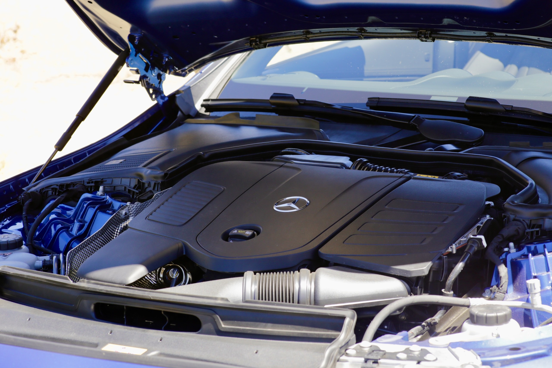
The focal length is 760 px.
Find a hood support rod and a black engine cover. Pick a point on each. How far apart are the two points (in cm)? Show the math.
Hood support rod: at (86, 108), depth ≈ 189.3 cm
Black engine cover: at (298, 235), depth ≈ 137.9 cm
Difference in the image plane ≈ 58.6 cm
Depth difference = 189.3 - 137.9 = 51.4 cm
Distance = √(difference in the image plane² + depth difference²) = √(58.6² + 51.4²) = 77.9 cm
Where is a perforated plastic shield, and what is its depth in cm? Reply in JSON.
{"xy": [105, 235], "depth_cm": 153.9}
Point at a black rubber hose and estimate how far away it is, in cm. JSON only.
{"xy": [411, 303], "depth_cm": 122.5}
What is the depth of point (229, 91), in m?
2.17
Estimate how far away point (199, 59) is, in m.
1.95
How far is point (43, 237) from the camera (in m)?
1.72
